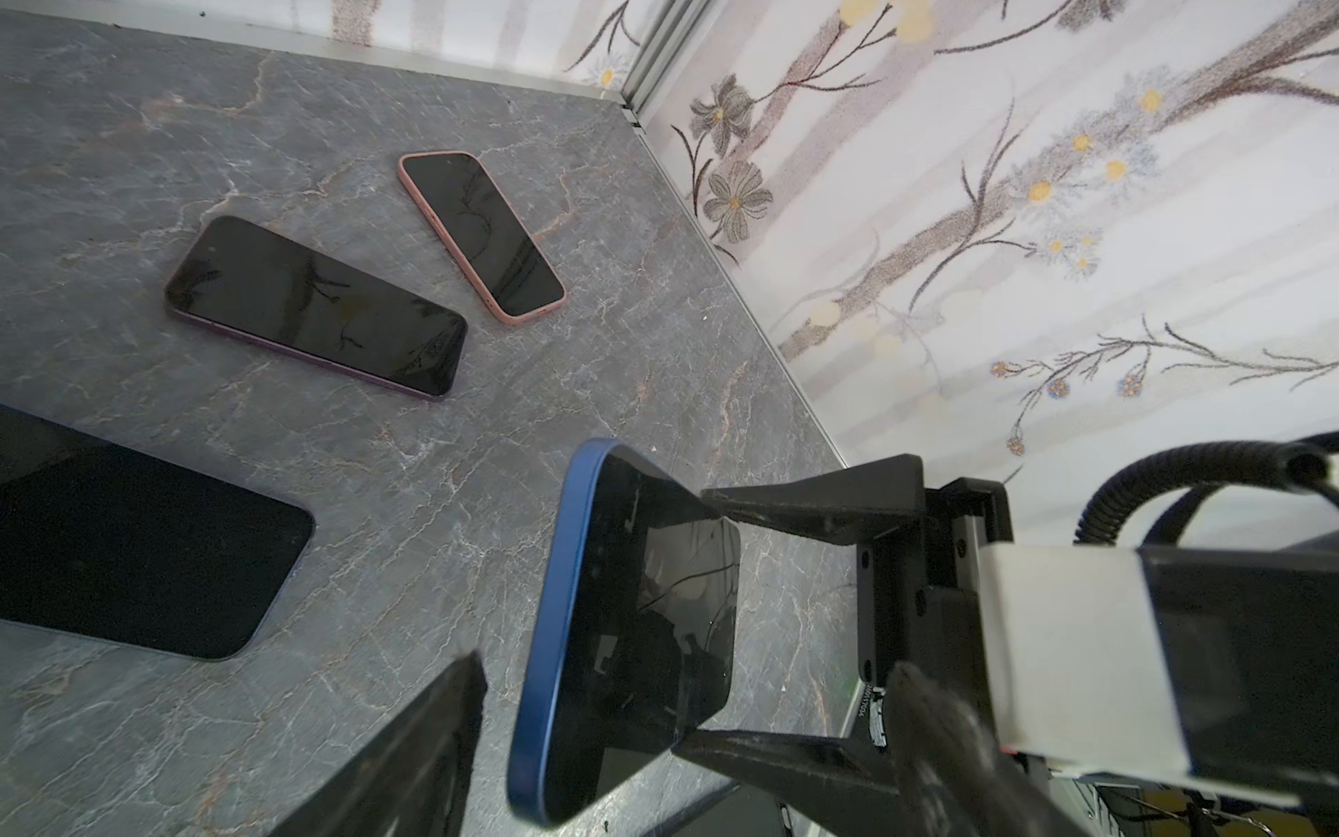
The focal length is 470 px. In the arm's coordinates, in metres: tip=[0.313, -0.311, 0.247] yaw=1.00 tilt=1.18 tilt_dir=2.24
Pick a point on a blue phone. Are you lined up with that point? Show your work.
Blue phone: at (623, 637)
Where the gripper would land if it went straight down: (629, 691)
Error right in the image: about -0.006 m
Error up in the image: about 0.009 m
Image right, in the arm's axes = (cos(yaw), sin(yaw)) = (cos(1.00), sin(1.00)) = (0.540, 0.841)
Image up, in the arm's axes = (-sin(yaw), cos(yaw)) = (-0.841, 0.540)
Move = error right * image right + error up * image up = -0.006 * (0.540, 0.841) + 0.009 * (-0.841, 0.540) = (-0.011, 0.000) m
Target = tip + move = (0.313, -0.311) + (-0.011, 0.000) = (0.302, -0.311) m
Length of the move = sqrt((-0.011)^2 + 0.000^2) = 0.011 m
Lined up (within 0.02 m)? 0.011 < 0.02, so yes
